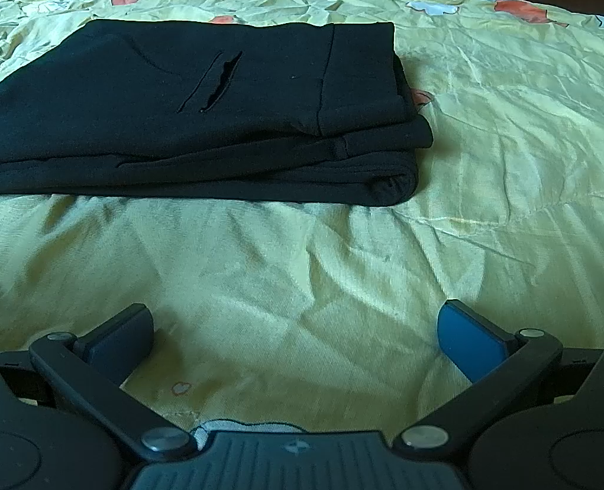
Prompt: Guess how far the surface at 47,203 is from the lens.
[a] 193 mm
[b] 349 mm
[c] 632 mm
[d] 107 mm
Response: [a]

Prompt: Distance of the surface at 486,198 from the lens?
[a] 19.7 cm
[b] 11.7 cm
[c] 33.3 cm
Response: [a]

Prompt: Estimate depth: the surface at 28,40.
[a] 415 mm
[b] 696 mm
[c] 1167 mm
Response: [a]

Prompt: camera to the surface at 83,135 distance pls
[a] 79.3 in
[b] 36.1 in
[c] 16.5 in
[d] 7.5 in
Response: [d]

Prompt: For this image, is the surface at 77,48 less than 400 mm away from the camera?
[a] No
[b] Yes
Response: [b]

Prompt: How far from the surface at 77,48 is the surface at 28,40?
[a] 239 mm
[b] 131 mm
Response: [a]

